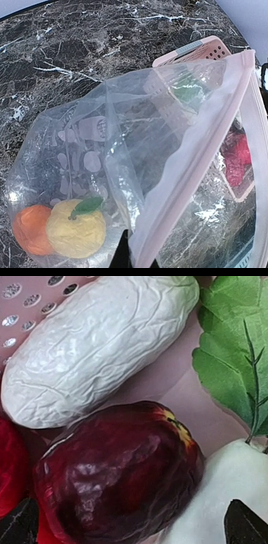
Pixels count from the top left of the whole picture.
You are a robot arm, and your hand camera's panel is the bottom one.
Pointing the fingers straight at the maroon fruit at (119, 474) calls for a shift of one centimetre left and one centimetre up.
